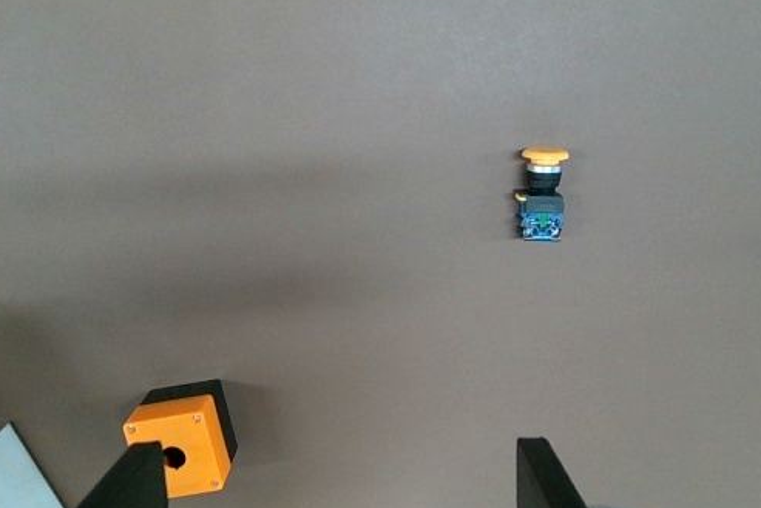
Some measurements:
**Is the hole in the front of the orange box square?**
No, it's round.

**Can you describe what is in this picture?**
A push button switch with a yellow-orange cap and an orange and black box with a round hole lie on a plain grey surface, with two dark gripper fingers at the bottom edge.

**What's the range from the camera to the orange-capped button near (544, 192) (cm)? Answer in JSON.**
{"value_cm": 50.4}

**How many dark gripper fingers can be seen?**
Two.

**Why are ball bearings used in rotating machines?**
They reduce friction between moving parts so that shafts can turn smoothly.

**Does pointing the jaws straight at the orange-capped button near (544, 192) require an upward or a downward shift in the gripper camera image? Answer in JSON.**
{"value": "up"}

